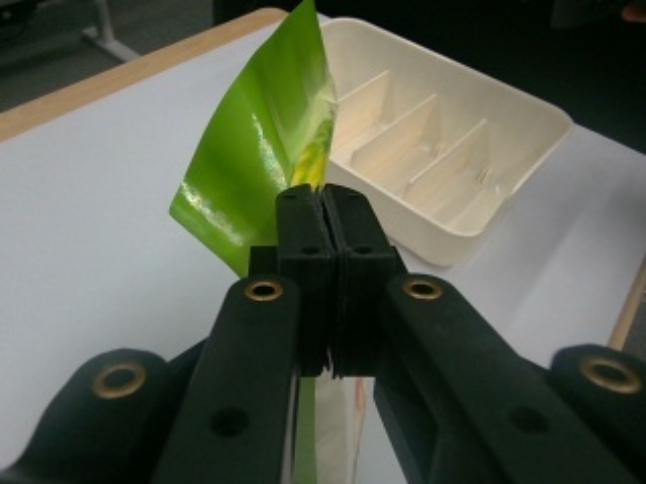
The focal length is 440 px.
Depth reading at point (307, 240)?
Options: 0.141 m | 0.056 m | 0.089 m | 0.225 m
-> 0.089 m
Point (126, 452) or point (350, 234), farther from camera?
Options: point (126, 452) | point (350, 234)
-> point (350, 234)
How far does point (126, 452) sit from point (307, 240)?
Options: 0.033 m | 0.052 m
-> 0.052 m
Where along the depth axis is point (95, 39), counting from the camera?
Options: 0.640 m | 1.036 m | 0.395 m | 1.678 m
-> 1.678 m
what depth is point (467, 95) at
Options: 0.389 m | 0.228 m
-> 0.389 m
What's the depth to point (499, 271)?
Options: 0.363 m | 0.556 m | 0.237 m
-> 0.363 m
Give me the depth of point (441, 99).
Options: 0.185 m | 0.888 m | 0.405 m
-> 0.405 m
